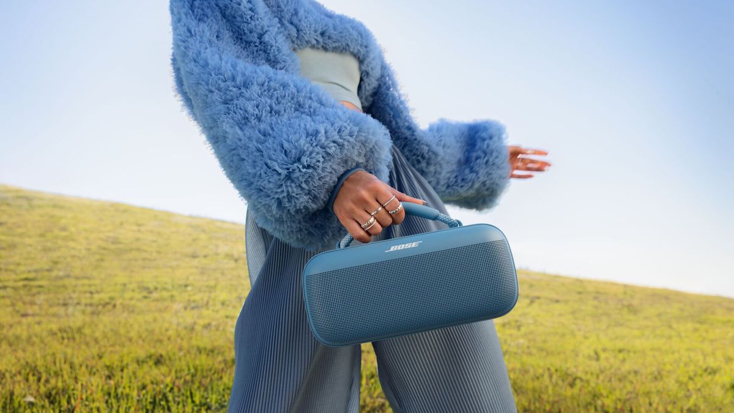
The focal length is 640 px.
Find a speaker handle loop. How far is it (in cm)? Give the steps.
Position in the image: (417, 212)
Edge pixels: (336, 243), (458, 219)
Span in pixels = sqrt((458 - 336)^2 + (243 - 219)^2) = 124 px
Physical span: about 15.5 cm
Depth = focal length * physical span / span in pixels = 640 * 15.5 / 124 = 80.0 cm
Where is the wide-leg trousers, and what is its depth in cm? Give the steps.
Position in the image: (337, 370)
Edge pixels: (238, 317), (506, 370)
Span in pixels = sqrt((506 - 238)^2 + (370 - 317)^2) = 273 px
Physical span: about 39.7 cm
Depth = focal length * physical span / span in pixels = 640 * 39.7 / 273 = 93.1 cm
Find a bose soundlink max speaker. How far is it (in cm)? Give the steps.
Position in the image: (410, 283)
Edge pixels: (305, 303), (514, 262)
Span in pixels = sqrt((514 - 305)^2 + (303 - 262)^2) = 213 px
Physical span: about 25.7 cm
Depth = focal length * physical span / span in pixels = 640 * 25.7 / 213 = 77.2 cm
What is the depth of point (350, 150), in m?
0.778
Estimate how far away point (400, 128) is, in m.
1.163
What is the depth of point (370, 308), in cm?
76.9
